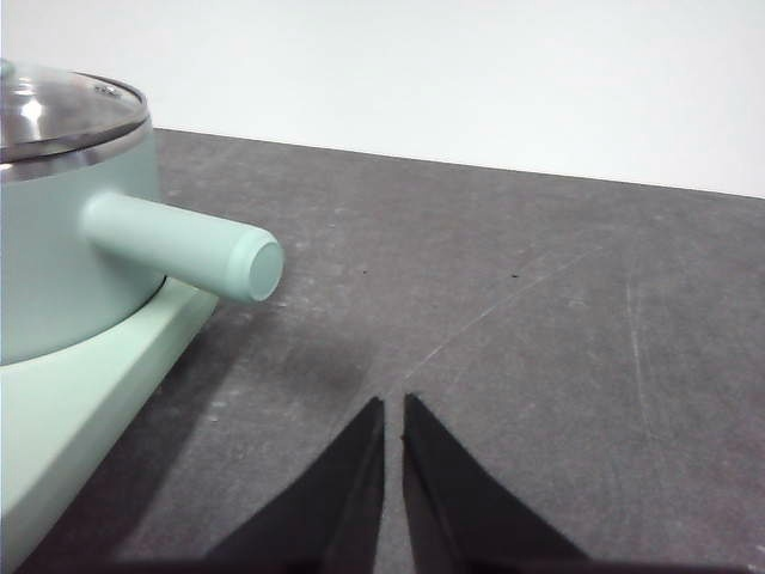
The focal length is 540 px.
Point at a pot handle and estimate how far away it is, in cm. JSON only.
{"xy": [232, 260], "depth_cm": 20.4}
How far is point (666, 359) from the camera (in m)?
0.375
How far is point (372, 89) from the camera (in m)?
0.690
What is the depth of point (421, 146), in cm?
71.9
